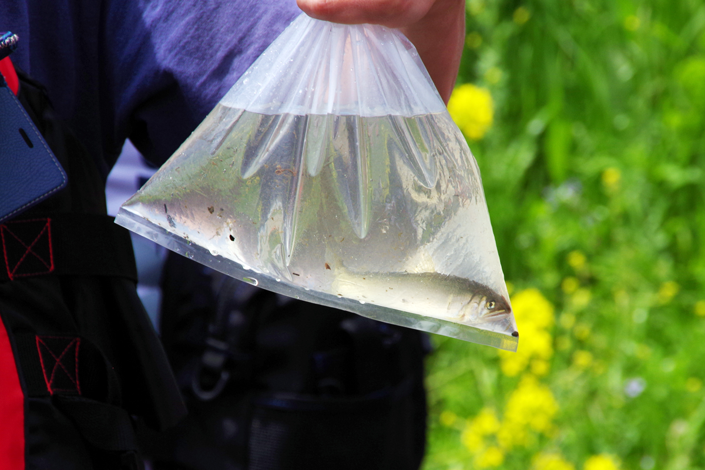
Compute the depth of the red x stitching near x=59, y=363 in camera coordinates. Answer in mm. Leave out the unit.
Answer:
602
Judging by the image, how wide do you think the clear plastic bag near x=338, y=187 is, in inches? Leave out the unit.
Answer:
7.9
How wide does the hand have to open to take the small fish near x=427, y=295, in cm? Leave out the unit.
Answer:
2.5
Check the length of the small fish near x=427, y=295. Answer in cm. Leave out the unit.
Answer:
10.4
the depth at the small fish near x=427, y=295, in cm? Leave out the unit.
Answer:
57.4
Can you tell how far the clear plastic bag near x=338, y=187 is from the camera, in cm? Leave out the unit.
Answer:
58.9
